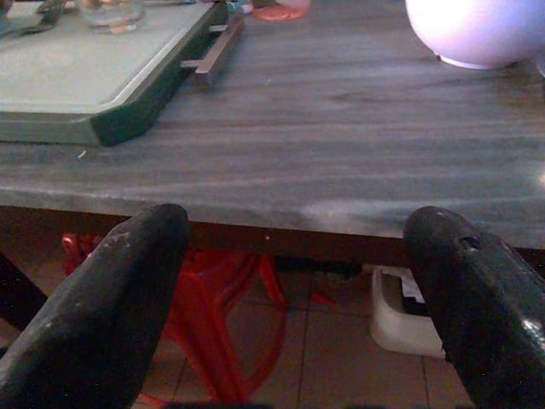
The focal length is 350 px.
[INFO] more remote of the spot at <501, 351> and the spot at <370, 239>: the spot at <370, 239>
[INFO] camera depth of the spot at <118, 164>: 20.4 cm
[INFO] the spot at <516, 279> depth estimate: 6.5 cm
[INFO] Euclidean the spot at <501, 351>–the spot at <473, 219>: 11.4 cm
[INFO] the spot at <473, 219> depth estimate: 16.2 cm
